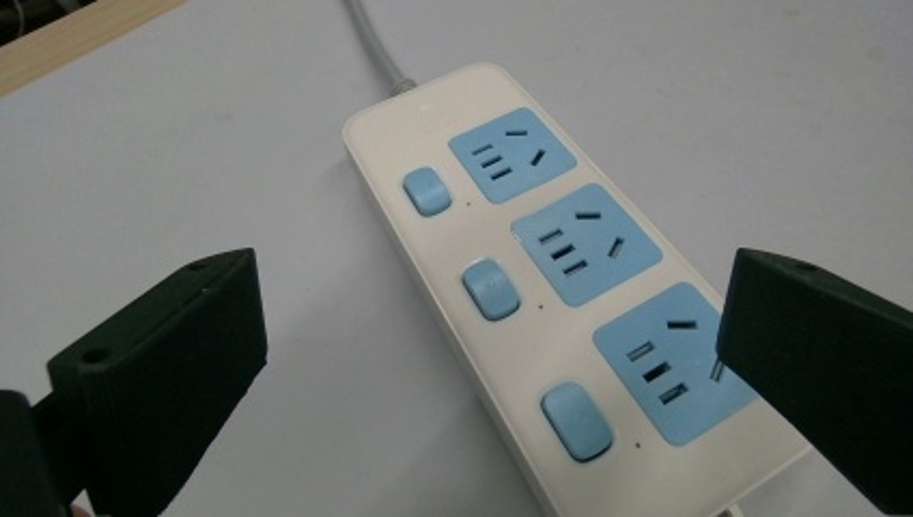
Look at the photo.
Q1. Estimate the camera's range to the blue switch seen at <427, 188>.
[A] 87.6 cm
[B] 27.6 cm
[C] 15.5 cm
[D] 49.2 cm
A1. C

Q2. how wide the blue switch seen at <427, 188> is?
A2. 1.2 cm

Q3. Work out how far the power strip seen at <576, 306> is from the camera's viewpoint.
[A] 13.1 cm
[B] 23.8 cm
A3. A

